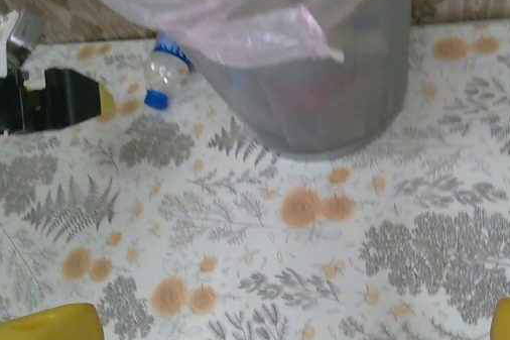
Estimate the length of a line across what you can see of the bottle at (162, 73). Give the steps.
True span ≈ 5.6 cm
Endpoints: (146, 61), (179, 86)
Span in pixels = √((179 − 146)² + (86 − 61)²) = 41 px
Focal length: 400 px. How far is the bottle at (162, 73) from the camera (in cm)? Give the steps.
Depth = focal length × true span ÷ span in pixels = 400 × 5.6 ÷ 41 = 54.6 cm
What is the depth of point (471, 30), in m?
0.484
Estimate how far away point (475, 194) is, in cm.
38.6
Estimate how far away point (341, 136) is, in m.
0.415
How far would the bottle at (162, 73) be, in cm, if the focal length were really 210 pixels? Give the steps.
Depth = focal length × true span ÷ span in pixels = 210 × 5.6 ÷ 41 = 28.7 cm
